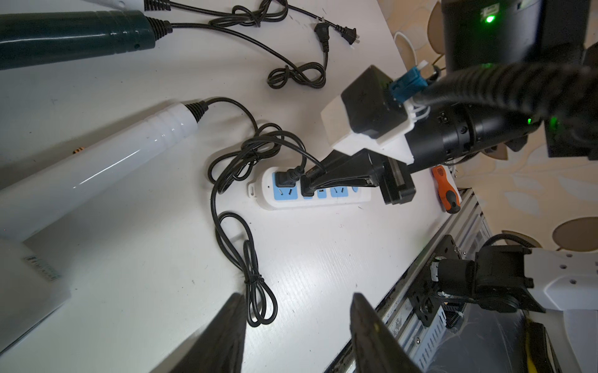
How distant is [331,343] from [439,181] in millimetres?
409

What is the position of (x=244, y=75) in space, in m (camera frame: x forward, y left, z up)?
(0.302, 0.077, 0.150)

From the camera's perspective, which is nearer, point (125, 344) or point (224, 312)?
point (224, 312)

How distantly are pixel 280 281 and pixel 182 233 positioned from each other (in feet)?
0.422

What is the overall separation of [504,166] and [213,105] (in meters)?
0.688

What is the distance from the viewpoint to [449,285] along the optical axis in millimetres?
383

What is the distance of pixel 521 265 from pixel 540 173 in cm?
32.2

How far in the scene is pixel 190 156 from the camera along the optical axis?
0.797ft

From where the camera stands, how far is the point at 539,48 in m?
0.147

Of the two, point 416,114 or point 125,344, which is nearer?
point 416,114

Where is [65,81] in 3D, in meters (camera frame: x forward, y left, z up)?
(0.201, 0.224, 0.094)

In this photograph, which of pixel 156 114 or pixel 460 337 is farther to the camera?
pixel 460 337

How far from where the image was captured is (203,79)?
269 millimetres

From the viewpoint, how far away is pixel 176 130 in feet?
0.709

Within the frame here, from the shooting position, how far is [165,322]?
0.202 metres

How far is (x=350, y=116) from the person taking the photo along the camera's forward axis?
0.149 meters

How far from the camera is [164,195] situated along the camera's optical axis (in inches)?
8.75

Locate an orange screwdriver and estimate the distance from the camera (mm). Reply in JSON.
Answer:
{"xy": [446, 190], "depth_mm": 478}
